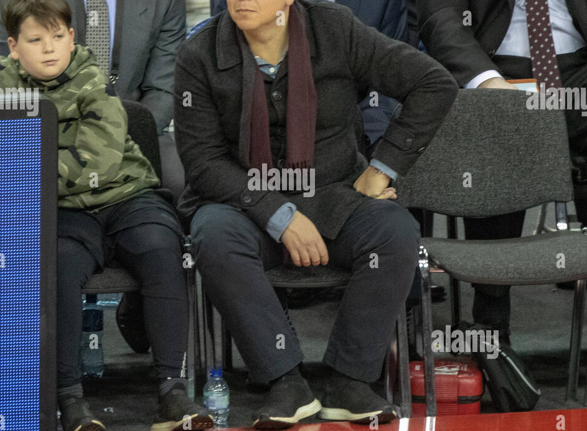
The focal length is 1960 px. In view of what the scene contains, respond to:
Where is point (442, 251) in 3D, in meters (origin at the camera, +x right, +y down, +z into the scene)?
(0.44, 0.11, 5.80)

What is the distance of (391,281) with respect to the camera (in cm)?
518

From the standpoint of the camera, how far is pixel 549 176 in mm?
6505

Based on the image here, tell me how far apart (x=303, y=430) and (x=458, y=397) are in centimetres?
107

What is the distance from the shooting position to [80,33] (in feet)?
22.5

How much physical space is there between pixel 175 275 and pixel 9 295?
149 cm

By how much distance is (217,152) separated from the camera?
565 centimetres

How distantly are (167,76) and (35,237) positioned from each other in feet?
10.5

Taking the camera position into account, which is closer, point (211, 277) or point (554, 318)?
point (211, 277)

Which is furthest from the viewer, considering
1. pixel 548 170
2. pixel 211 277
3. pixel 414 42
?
pixel 414 42

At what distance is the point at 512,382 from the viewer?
18.8 ft

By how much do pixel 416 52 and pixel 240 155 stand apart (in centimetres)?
60

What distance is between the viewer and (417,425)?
473cm

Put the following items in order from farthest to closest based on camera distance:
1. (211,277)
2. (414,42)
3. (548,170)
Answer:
(414,42)
(548,170)
(211,277)

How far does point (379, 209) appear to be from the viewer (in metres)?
5.41

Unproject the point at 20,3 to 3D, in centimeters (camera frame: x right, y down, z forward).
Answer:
(-76, -59, 547)

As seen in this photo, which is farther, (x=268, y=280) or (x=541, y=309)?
(x=541, y=309)

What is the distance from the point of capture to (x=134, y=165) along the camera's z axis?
18.9 ft

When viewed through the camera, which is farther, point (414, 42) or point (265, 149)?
point (414, 42)

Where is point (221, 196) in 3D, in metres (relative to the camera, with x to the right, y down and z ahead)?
(-0.20, -0.05, 5.51)

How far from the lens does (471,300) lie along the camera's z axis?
845 centimetres

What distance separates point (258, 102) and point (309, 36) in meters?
0.31

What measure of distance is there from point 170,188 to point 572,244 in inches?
53.7
